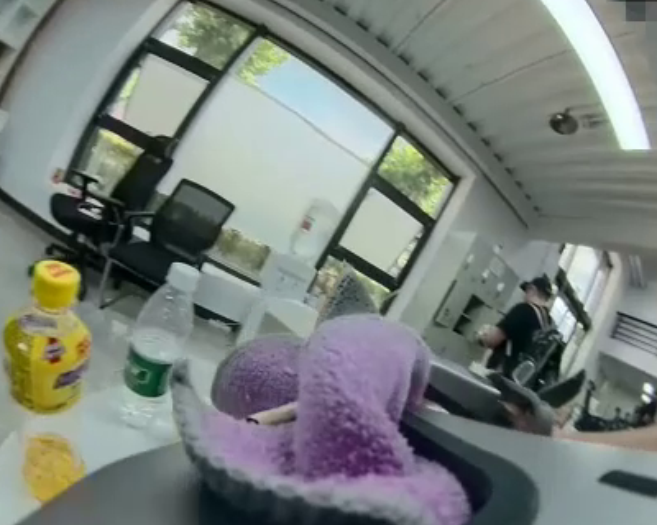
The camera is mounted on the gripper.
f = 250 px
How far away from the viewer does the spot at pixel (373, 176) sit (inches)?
98.0 inches
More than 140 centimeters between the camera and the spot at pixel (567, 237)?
yes
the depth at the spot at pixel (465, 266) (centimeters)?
204.9 centimeters
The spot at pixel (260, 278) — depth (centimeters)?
240.2 centimeters
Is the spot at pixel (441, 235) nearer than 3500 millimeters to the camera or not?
yes
